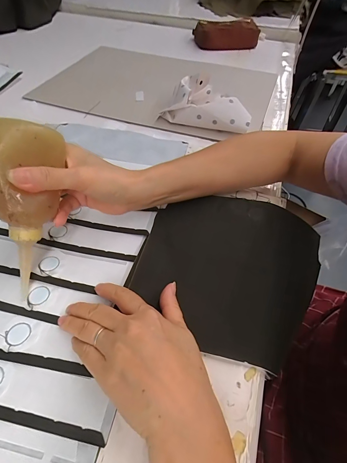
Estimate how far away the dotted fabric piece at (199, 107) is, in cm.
55.5
